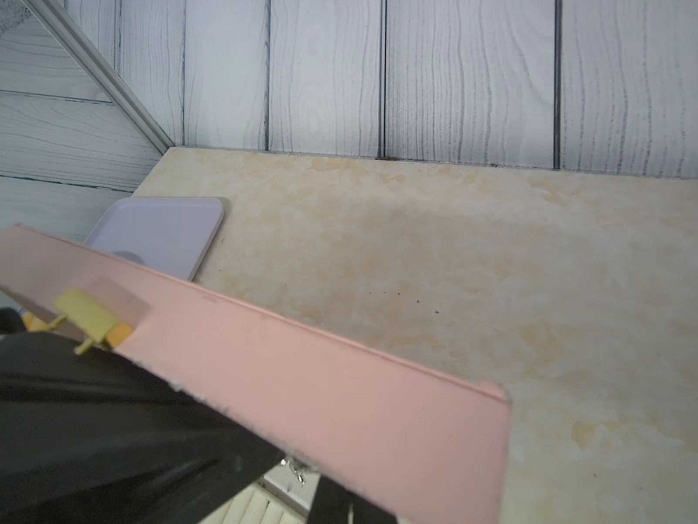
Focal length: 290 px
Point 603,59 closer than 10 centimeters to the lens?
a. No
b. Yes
a

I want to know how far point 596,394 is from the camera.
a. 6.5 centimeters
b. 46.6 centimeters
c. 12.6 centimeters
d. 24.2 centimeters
d

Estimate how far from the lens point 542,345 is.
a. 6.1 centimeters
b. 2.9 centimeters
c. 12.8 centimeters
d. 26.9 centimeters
d

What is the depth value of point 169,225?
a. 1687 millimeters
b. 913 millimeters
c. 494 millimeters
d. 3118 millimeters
c

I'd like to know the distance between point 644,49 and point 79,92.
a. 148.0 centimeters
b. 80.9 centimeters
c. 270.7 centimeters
b

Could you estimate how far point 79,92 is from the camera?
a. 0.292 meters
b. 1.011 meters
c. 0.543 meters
c

